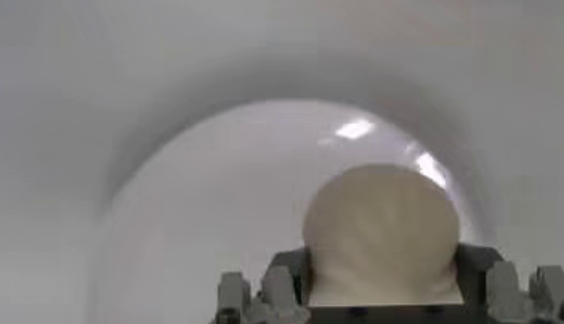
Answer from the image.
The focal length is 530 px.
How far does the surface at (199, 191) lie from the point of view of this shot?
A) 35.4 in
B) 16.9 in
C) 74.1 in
B) 16.9 in
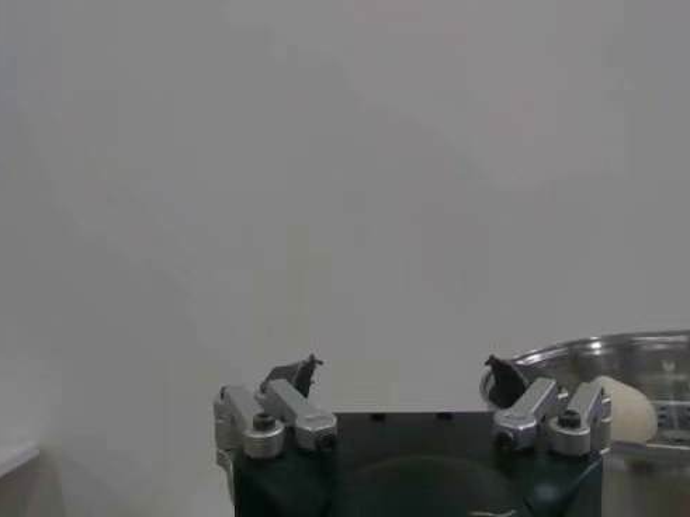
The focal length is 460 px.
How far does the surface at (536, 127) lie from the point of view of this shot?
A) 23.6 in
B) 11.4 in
A) 23.6 in
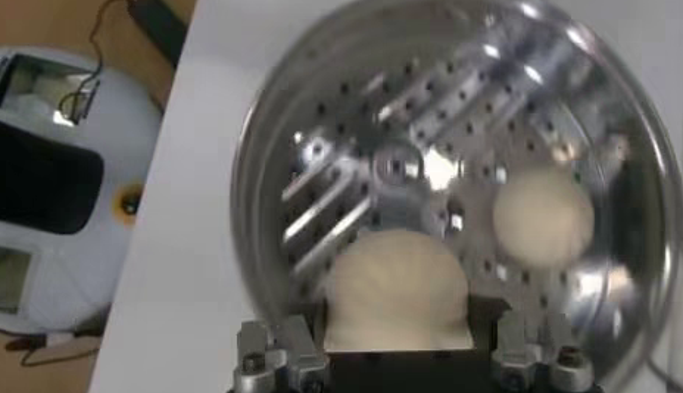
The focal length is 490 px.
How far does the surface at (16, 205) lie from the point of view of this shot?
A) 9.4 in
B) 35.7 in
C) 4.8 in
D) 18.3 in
B) 35.7 in
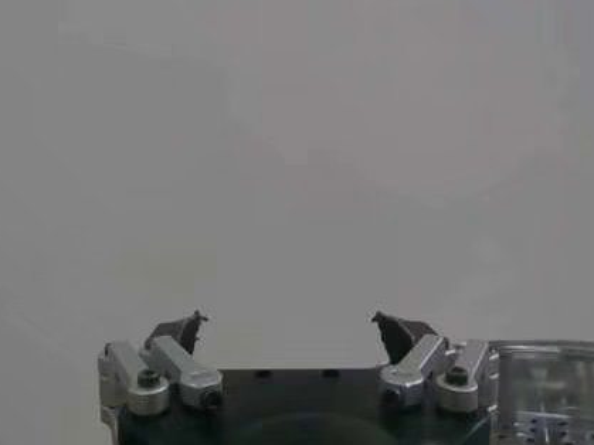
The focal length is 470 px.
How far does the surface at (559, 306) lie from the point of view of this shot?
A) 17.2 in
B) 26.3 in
B) 26.3 in
